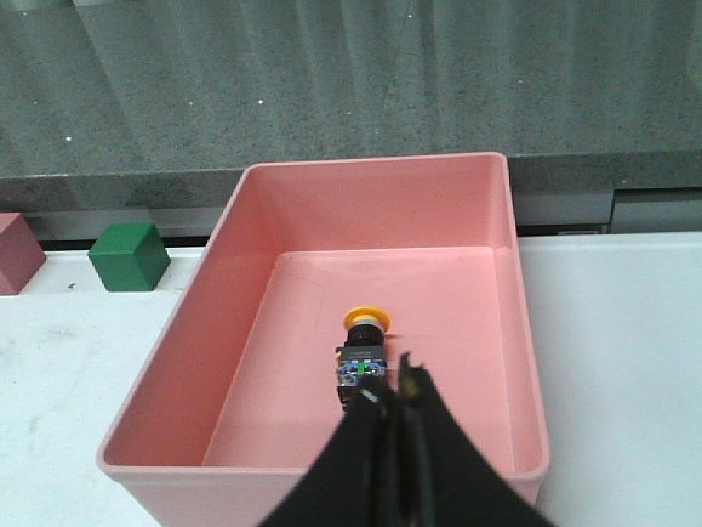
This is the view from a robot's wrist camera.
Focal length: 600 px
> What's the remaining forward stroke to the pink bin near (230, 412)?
0.287 m
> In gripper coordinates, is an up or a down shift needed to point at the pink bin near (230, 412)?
down
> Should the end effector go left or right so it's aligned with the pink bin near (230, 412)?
left
